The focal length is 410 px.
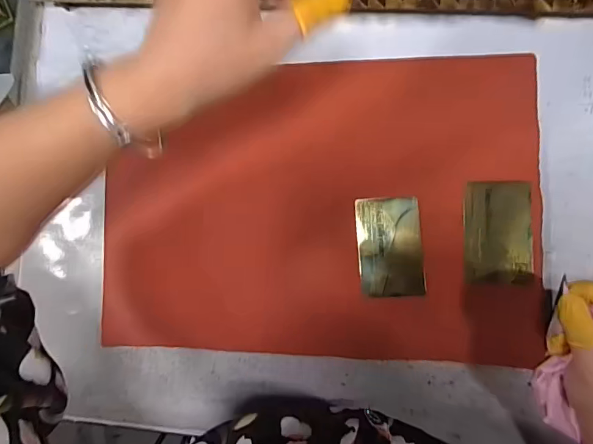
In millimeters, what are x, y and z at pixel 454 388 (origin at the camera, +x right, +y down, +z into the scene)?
(133, 141, 342)

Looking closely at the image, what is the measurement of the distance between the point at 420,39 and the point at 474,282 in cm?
22.3

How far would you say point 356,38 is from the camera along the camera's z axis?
0.371 m

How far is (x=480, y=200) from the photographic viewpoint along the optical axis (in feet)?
1.121

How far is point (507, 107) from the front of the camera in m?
0.351

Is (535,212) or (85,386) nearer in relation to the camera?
(535,212)

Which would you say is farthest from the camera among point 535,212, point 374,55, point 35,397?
point 374,55

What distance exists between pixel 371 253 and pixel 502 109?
17.0cm

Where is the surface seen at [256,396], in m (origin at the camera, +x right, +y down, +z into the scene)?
(-0.035, 0.156, 0.362)

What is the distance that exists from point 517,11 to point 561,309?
0.801 ft

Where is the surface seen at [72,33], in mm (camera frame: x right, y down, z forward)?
(-228, -193, 414)

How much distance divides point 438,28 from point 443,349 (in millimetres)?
284

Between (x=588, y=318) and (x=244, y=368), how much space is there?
27.1 centimetres

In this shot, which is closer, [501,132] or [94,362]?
[501,132]

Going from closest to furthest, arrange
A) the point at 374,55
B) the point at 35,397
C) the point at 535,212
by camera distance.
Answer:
1. the point at 35,397
2. the point at 535,212
3. the point at 374,55

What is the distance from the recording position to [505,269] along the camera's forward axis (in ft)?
1.106

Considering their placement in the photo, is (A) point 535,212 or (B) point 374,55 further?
(B) point 374,55

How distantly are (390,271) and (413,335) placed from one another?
5.7cm

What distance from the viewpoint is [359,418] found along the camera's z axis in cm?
27.3

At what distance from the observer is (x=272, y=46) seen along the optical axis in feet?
0.686

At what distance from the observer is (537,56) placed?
349mm

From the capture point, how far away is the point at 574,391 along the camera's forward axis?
0.288 meters

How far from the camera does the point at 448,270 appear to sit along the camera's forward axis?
1.112ft
